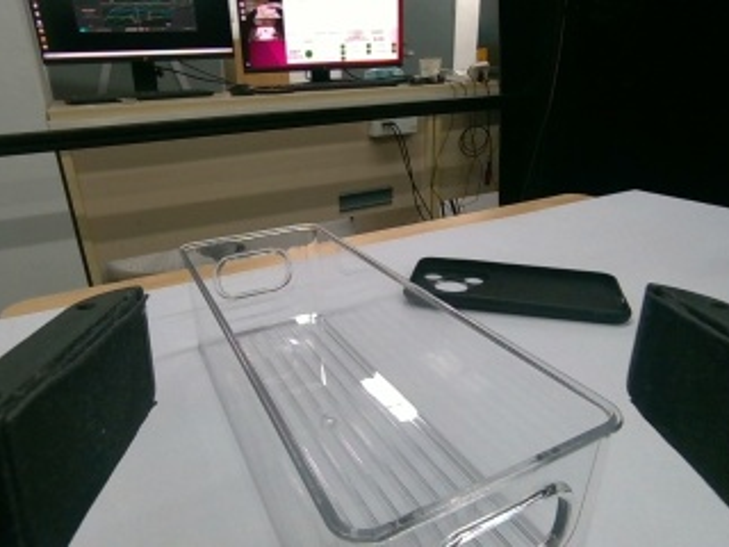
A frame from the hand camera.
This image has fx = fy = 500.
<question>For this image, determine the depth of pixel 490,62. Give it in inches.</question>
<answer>85.8 inches</answer>
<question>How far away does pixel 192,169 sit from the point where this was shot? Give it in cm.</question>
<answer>141.7 centimeters</answer>
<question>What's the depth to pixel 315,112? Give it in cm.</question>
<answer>120.8 centimeters</answer>
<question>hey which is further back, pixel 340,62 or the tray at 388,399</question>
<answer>pixel 340,62</answer>
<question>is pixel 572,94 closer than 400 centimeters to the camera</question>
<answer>yes</answer>
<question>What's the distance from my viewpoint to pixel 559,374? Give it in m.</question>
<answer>0.168 meters</answer>
